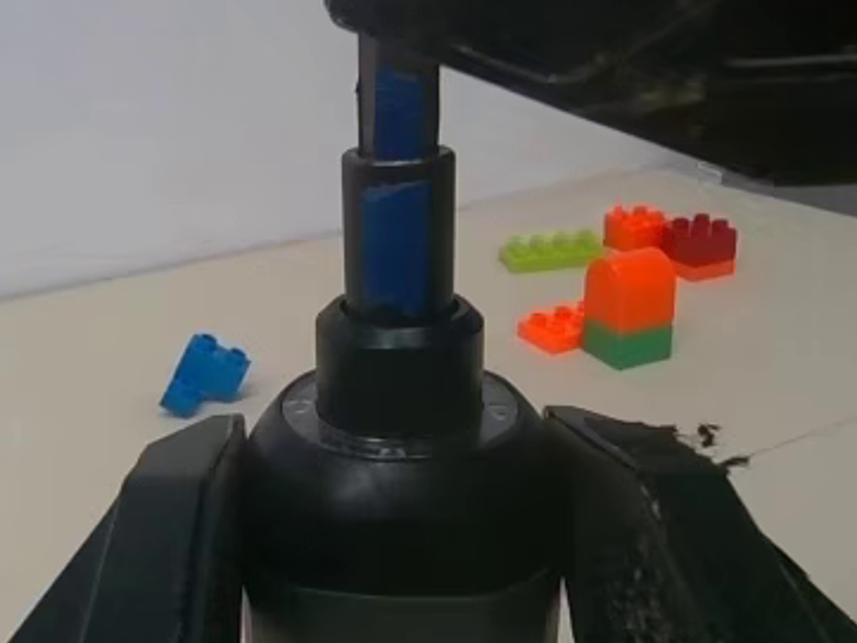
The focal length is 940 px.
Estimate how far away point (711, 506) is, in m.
0.07
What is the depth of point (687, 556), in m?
0.07
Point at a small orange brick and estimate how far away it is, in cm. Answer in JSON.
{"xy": [551, 330], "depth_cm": 48.6}
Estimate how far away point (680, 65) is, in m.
0.06
